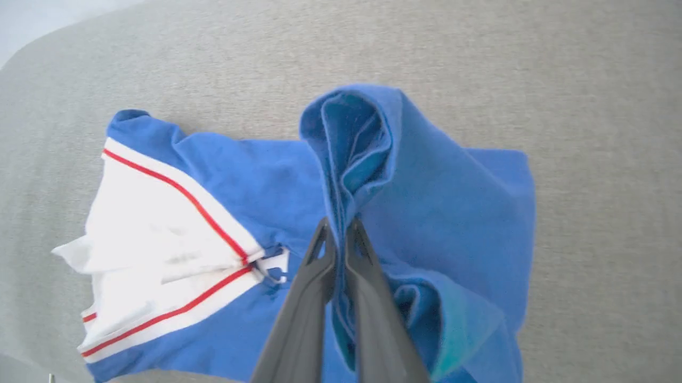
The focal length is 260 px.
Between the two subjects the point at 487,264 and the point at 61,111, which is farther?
the point at 61,111

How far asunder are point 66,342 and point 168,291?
5.66 inches

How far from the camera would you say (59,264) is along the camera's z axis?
0.802 ft

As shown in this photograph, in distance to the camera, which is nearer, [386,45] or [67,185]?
[386,45]

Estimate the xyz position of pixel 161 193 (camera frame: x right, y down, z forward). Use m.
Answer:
(-0.139, 0.003, 0.204)

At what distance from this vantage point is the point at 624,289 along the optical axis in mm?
145

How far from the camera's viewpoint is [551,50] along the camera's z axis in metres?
0.188

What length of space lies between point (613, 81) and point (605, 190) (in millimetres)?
82

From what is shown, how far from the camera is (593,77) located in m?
0.176

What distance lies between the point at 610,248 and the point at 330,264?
0.596ft

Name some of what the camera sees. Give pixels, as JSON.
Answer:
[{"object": "jersey T-shirt", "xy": [427, 213]}]

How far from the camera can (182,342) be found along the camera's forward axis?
0.589 ft

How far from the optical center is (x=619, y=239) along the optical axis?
150 millimetres

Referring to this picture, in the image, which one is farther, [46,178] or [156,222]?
[46,178]

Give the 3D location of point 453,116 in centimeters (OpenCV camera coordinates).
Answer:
(8.3, -5.3, 18.7)

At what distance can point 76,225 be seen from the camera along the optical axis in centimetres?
24.5

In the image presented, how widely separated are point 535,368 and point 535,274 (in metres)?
0.055

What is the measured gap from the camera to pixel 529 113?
0.177 metres
